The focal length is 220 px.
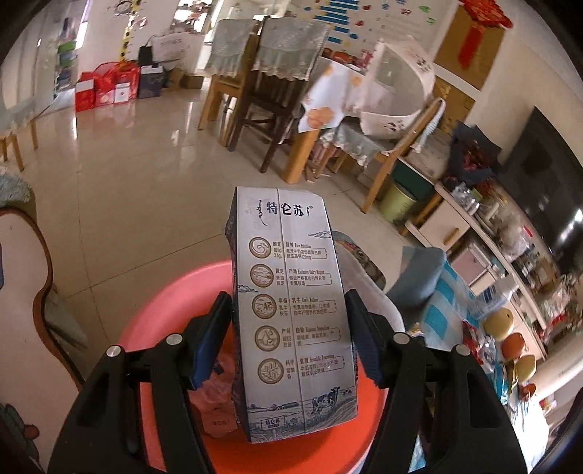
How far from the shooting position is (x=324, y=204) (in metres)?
0.132

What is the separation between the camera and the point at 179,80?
2.225 m

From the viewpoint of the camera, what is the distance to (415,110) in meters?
0.918

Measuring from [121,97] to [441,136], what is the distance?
2.961 meters

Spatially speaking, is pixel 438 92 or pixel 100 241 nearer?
pixel 100 241

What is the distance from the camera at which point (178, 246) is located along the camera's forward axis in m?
0.800

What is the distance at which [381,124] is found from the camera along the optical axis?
1.024m

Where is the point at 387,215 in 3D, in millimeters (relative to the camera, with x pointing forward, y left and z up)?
(1484, -710, 162)

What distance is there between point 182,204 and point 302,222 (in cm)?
98.6

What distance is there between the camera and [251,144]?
1.588 metres

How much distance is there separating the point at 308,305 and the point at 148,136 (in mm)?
1744

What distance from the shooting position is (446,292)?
0.376m

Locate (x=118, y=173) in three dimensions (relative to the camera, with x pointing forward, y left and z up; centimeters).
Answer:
(94.1, 94.2, 35.9)

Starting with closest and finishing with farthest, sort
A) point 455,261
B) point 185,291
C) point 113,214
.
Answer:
point 185,291 → point 113,214 → point 455,261

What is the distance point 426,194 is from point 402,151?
360mm

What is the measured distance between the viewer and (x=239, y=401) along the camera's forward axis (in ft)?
0.250

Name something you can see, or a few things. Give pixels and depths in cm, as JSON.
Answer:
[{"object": "pink bin", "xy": [153, 310], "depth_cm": 13.9}, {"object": "milk carton", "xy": [291, 313], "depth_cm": 9.5}]

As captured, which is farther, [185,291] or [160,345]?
[185,291]
